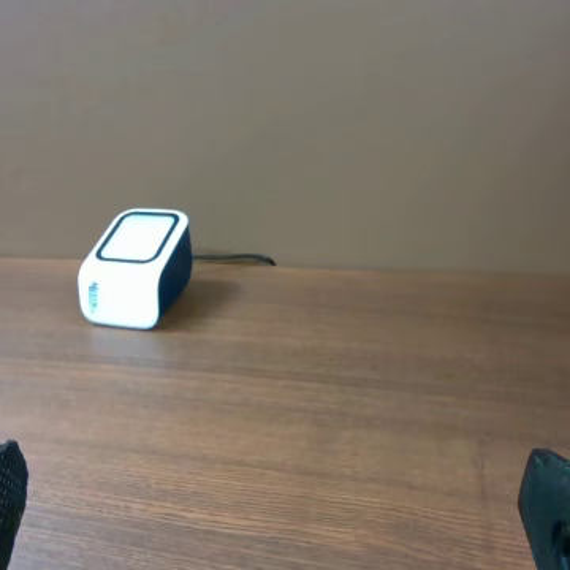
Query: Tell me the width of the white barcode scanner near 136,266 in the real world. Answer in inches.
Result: About 4.4 in, judging by the image.
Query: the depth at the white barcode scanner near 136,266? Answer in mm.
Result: 501 mm, roughly.
